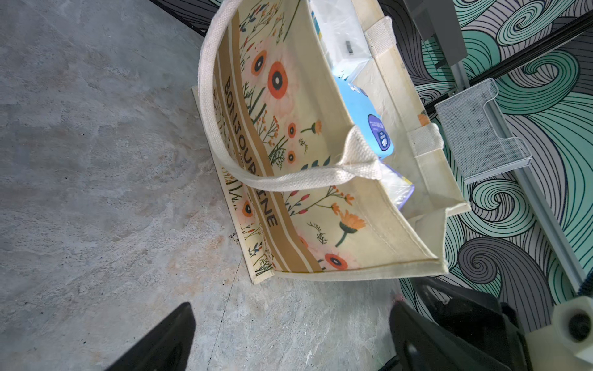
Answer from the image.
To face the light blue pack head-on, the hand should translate 79 millimeters to the right and 57 millimeters up.
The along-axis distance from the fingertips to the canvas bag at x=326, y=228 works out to 92 millimeters.
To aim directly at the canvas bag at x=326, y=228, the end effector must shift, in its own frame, down.
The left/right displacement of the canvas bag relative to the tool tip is 31 millimeters to the right.
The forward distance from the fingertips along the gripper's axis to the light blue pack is 189 millimeters.
